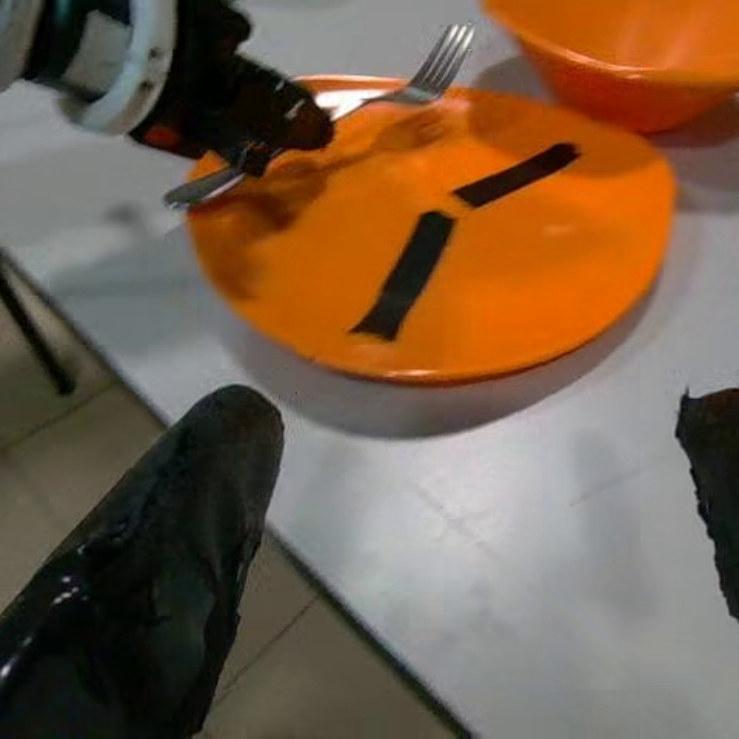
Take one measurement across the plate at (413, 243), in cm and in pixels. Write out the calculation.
Real size ≈ 20.2 cm
Edges: (213, 284), (672, 192)
Size in the image = √((672 - 213)² + (284 - 192)²) = 468 px
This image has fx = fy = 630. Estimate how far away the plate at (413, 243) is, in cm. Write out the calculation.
Distance from the camera = focal length · real size / size in the image = 630 · 20.2 / 468 = 27.2 cm
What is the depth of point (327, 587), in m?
0.177
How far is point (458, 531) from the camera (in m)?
0.192
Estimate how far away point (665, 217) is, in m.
0.274
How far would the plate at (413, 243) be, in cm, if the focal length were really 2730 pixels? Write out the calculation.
Distance from the camera = focal length · real size / size in the image = 2730 · 20.2 / 468 = 117.8 cm
